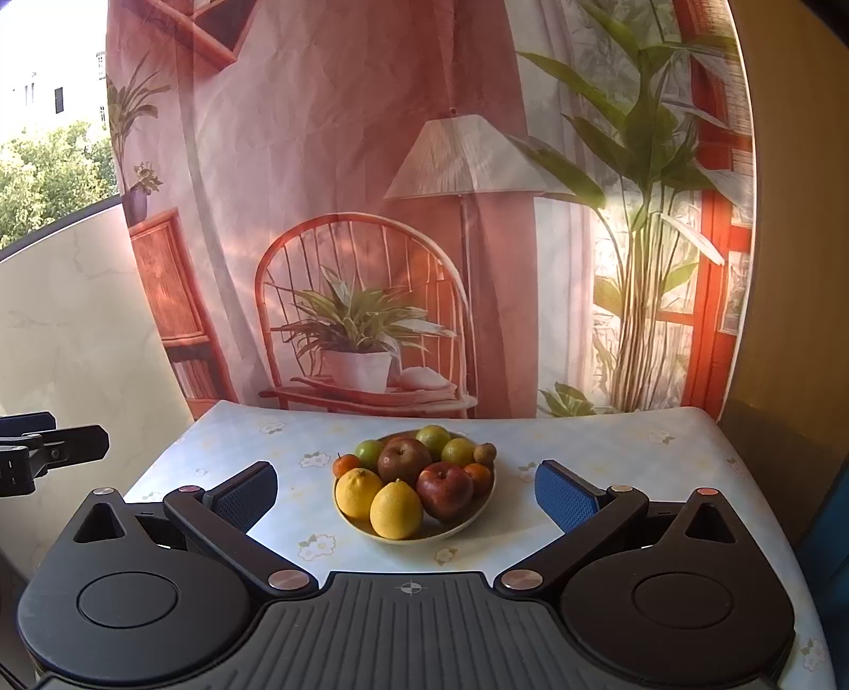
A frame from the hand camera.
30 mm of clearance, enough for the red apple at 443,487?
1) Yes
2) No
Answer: 2)
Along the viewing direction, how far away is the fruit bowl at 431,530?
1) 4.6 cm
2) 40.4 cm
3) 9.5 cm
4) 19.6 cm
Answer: 2)
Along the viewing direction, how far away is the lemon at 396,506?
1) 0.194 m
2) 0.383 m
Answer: 2)
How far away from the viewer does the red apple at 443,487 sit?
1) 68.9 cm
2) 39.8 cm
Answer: 2)
